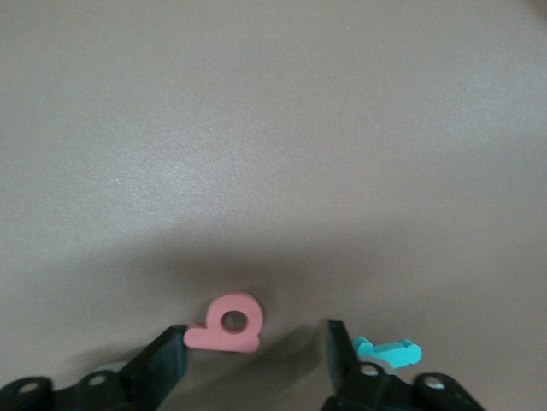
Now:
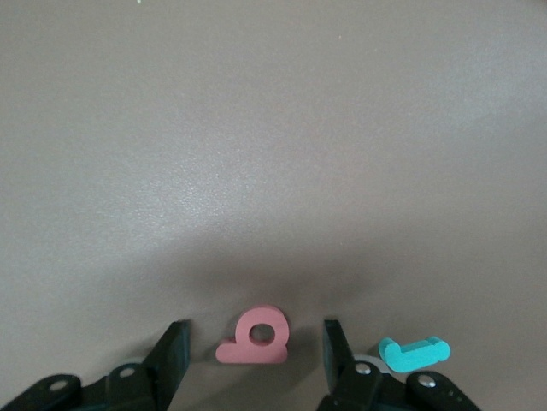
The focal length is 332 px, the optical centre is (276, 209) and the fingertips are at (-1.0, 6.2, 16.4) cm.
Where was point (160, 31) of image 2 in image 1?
out of view
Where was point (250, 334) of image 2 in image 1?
[222, 320]
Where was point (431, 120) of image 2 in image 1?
[428, 124]
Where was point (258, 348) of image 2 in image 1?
[229, 335]
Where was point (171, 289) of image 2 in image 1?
[143, 281]
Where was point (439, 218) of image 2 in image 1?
[425, 223]
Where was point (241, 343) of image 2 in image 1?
[212, 329]
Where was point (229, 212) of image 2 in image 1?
[215, 193]
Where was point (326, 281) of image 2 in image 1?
[307, 274]
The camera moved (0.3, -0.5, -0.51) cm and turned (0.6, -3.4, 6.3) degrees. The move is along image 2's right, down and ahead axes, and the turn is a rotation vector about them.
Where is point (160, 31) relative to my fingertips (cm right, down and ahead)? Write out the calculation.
Same point in image 1: out of view, so can't triangulate
Depth by eye ≈ 16.1 cm
Right of the camera = (x - centre x) · depth / focal length = (160 - 276) · 16.1 / 332 = -5.6 cm
Down from the camera = (y - centre y) · depth / focal length = (31 - 209) · 16.1 / 332 = -8.6 cm
Offset = (right, down, depth) - fingertips = (-5.6, -8.6, 16.1) - (-1.0, 6.2, 16.4) = (-4.6, -14.8, -0.3) cm
Between the fingers? no
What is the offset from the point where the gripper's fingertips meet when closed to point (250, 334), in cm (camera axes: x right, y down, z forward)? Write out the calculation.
Same point in image 1: (222, 320)
Lens distortion: small
Corrected for the turn = (222, 320) rotated by (-0.6, 3.4, -6.3) degrees = (254, 327)
Disparity in y = 327 - 334 = -7 px, too small to triangulate
Depth by eye ≈ 15.6 cm
Right of the camera = (x - centre x) · depth / focal length = (250 - 276) · 15.6 / 332 = -1.2 cm
Down from the camera = (y - centre y) · depth / focal length = (334 - 209) · 15.6 / 332 = 5.9 cm
Offset = (right, down, depth) - fingertips = (-1.2, 5.9, 15.6) - (-1.0, 6.2, 16.4) = (-0.2, -0.3, -0.8) cm
Between the fingers? yes
